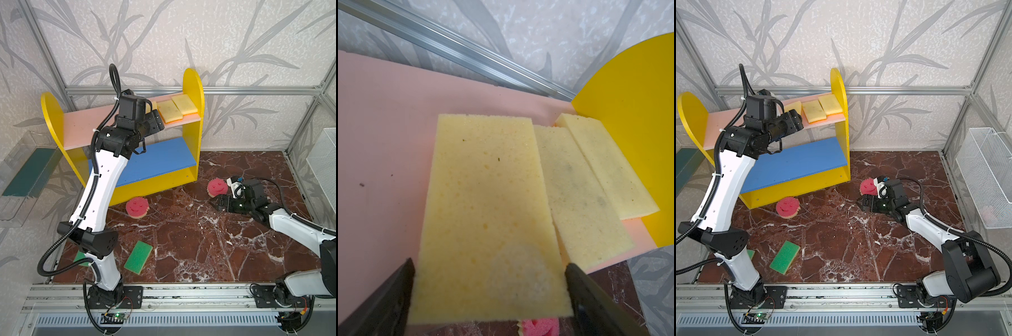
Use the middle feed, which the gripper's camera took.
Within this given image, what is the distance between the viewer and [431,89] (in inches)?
6.90

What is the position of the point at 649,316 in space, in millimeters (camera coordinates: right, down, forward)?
(503, 492, 720)

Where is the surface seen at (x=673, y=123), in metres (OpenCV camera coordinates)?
(0.159, -0.040, 0.198)

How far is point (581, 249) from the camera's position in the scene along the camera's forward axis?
132 millimetres

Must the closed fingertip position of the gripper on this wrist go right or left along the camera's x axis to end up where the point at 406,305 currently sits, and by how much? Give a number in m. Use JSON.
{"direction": "left", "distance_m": 0.035}

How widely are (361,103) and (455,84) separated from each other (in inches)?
3.64

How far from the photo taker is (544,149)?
0.17 m

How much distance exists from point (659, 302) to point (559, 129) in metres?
0.84

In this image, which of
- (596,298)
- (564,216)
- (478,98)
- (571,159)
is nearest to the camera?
(596,298)

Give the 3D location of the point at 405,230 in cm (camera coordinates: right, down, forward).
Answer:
(-5.9, 3.5, 10.6)

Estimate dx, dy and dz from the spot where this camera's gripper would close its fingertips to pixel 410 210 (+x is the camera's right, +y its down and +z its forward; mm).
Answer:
(-50, -26, 19)

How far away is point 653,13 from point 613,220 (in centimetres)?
30.2

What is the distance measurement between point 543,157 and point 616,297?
71.4 centimetres

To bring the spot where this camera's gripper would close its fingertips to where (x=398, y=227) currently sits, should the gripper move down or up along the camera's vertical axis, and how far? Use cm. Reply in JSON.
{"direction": "up", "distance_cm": 1.8}

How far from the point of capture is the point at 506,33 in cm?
30.0

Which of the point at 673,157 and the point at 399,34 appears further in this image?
the point at 399,34

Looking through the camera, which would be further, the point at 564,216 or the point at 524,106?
the point at 524,106

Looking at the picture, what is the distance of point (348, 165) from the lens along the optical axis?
10.8 cm

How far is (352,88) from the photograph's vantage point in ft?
0.45

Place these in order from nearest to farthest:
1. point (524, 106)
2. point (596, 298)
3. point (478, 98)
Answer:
point (596, 298)
point (478, 98)
point (524, 106)

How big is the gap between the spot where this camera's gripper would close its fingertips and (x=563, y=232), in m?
0.06

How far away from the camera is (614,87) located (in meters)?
0.24

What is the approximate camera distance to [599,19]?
0.29 meters

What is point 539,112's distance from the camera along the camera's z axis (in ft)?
0.79

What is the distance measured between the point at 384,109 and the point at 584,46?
0.32 m

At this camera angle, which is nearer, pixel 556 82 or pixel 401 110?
pixel 401 110

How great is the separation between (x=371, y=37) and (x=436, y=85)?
0.23 meters
